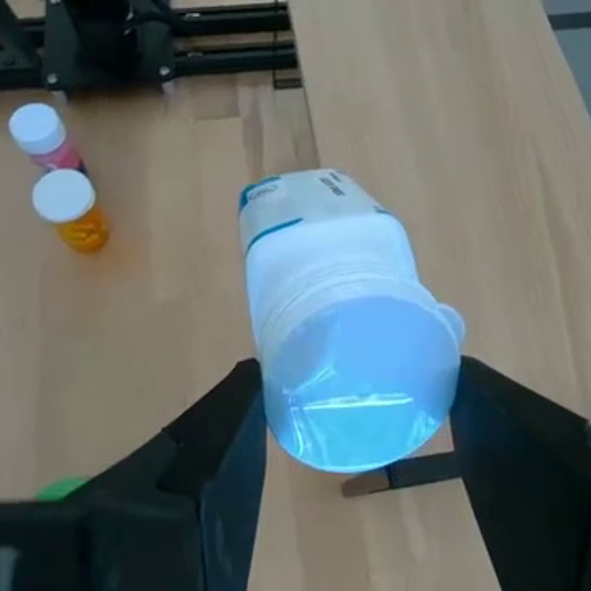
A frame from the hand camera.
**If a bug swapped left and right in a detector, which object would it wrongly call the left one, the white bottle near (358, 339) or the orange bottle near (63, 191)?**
the white bottle

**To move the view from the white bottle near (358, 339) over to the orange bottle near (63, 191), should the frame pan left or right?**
left

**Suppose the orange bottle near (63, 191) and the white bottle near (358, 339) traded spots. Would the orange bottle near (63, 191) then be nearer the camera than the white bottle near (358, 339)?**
yes

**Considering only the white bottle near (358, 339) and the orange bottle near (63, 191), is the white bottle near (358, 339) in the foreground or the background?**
the foreground

